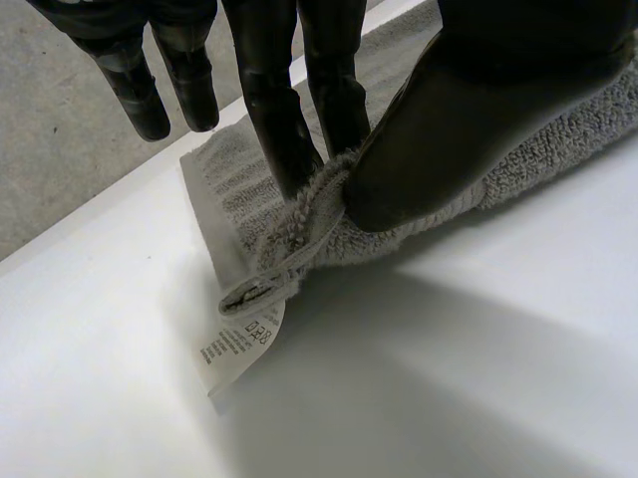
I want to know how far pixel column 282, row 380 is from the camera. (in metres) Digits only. 0.139
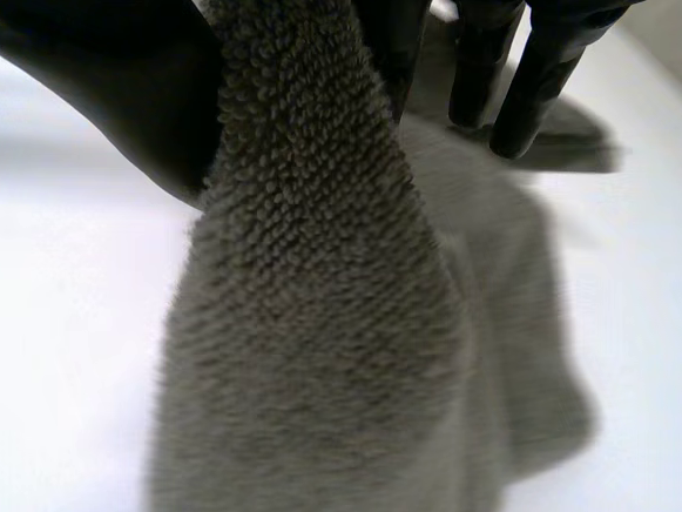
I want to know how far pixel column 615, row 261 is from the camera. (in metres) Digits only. 0.385
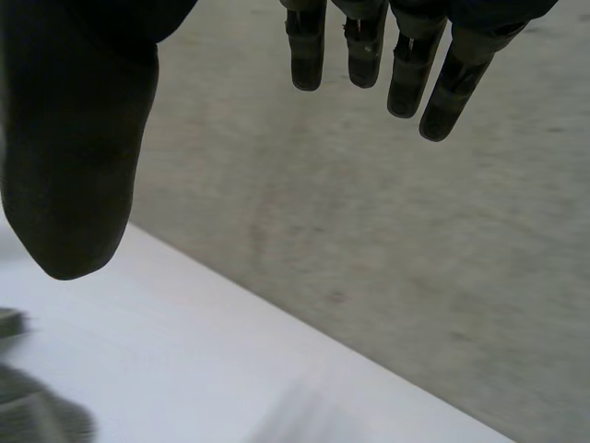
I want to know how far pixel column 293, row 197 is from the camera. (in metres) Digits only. 0.662
